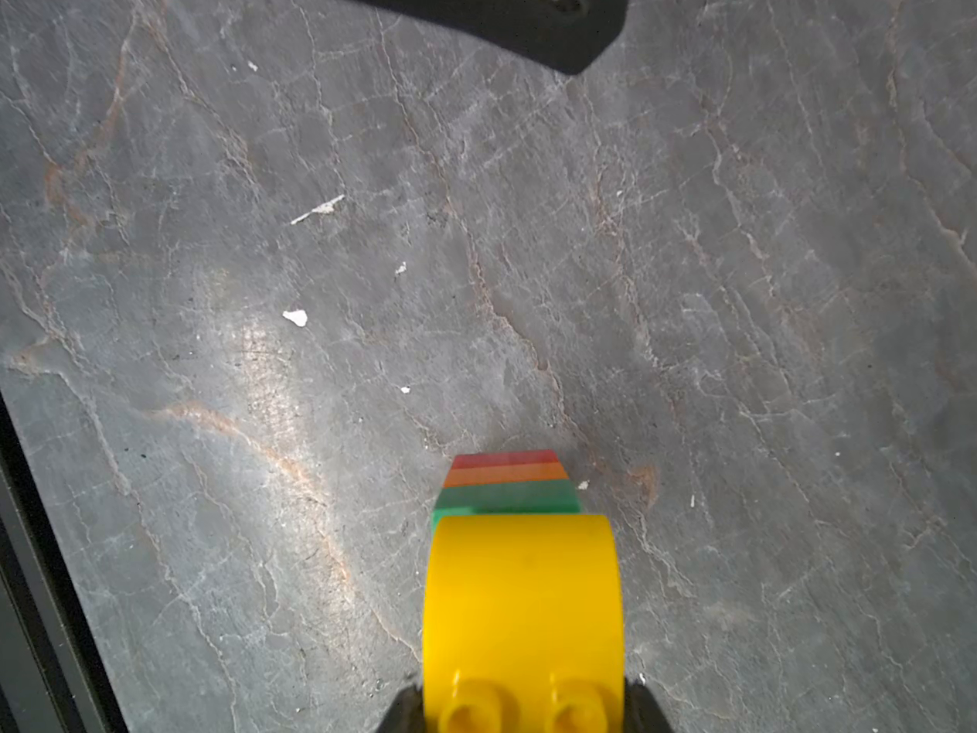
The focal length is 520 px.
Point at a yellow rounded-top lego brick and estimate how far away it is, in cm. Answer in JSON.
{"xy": [525, 633], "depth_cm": 8.0}
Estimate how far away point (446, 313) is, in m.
0.232
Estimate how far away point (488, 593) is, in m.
0.083
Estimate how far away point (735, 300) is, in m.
0.236
